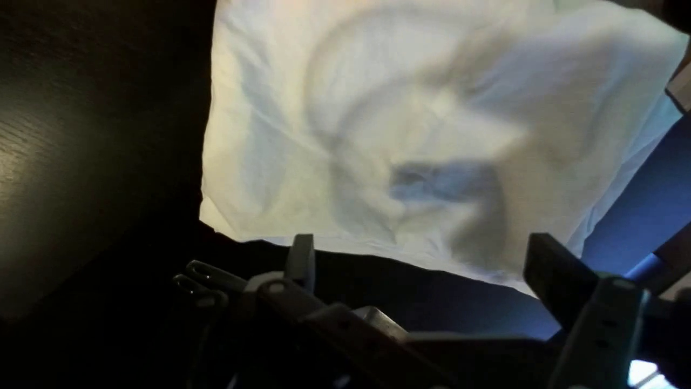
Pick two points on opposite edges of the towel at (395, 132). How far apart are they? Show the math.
Physical span ≈ 37.2 cm
Opposite edges: (209, 116), (648, 155)
Span in pixels = sqrt((648 - 209)^2 + (155 - 116)^2) = 441 px
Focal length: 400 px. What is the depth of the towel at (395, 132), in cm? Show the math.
Distance = focal length * physical span / span in pixels = 400 * 37.2 / 441 = 33.7 cm
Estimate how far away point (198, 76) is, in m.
0.295
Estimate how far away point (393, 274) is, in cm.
39.9
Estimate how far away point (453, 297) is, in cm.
42.1
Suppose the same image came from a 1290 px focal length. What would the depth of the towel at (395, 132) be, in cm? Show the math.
Distance = focal length * physical span / span in pixels = 1290 * 37.2 / 441 = 108.8 cm
